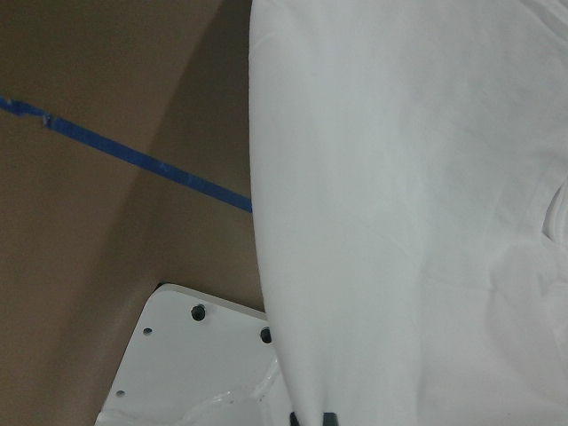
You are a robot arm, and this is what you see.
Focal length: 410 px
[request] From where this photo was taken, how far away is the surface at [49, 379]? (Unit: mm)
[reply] approx. 321 mm
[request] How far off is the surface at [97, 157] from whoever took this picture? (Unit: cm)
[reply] approx. 28.6 cm
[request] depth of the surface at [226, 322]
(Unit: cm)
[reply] approx. 32.9 cm
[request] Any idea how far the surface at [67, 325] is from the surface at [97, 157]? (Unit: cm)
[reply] approx. 13.2 cm
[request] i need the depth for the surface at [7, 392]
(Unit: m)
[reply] approx. 0.316 m
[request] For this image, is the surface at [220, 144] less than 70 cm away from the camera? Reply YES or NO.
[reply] YES
